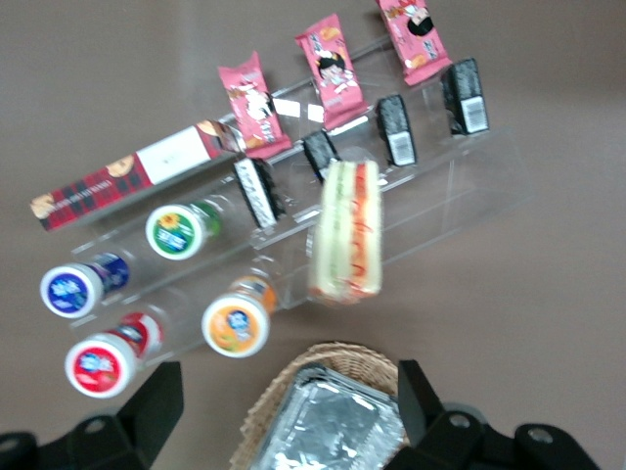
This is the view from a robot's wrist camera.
The camera is separated from the surface at 352,108 by 469 mm.
In camera coordinates, the surface at 179,284 has a depth of 550 mm.
The actual distance between the surface at 190,294 and the surface at 431,417 is close to 500 mm.
